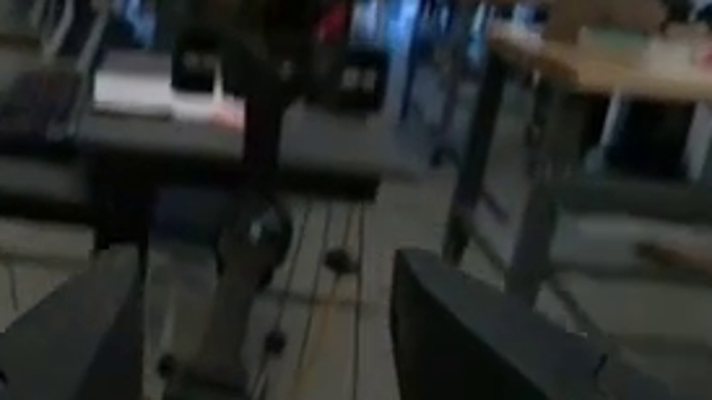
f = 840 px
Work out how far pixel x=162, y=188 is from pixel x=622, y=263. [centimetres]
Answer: 196.2
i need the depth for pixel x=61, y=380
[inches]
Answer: 2.6
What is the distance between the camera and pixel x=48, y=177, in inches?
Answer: 44.2
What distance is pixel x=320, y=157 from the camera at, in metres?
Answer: 1.158
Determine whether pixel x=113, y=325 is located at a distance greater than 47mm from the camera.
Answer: Yes.
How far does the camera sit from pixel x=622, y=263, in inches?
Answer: 109.2
